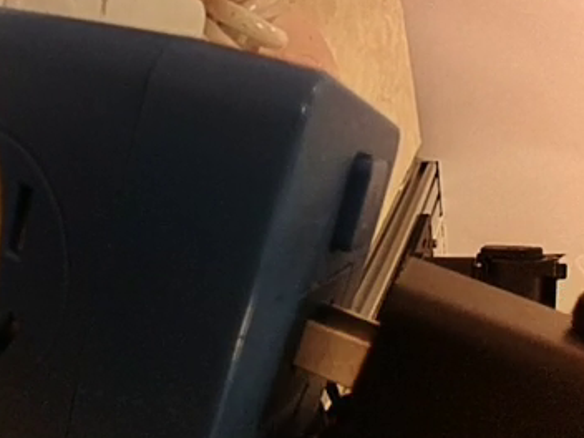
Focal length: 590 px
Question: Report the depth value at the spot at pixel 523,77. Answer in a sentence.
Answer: Judging by eye, the spot at pixel 523,77 is 0.612 metres from the camera.

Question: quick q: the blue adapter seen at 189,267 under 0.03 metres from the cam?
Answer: No.

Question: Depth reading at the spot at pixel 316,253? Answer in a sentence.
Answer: The spot at pixel 316,253 appears at a camera distance of 0.065 metres.

